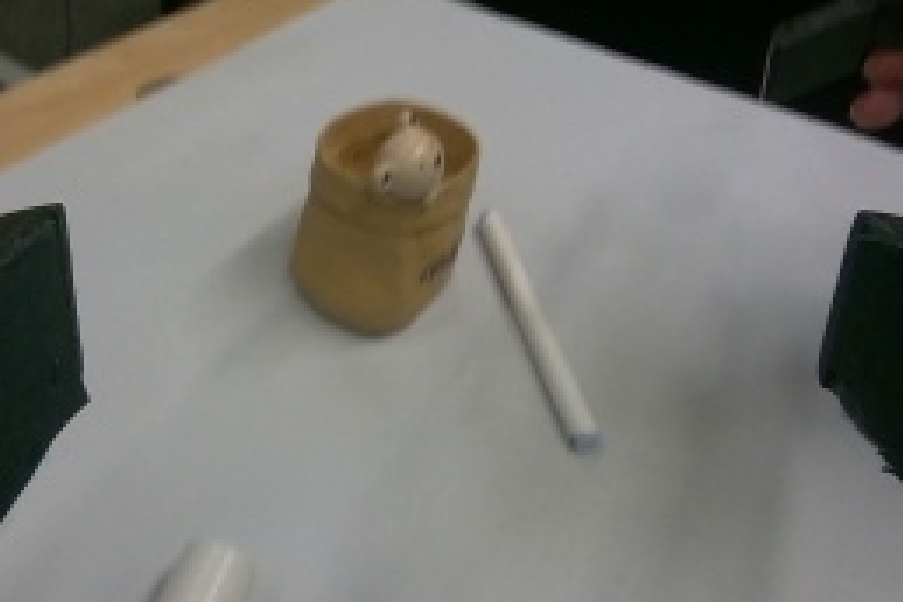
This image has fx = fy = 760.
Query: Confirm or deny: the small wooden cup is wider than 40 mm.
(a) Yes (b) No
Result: (a)
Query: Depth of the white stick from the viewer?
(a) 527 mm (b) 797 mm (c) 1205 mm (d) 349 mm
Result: (d)
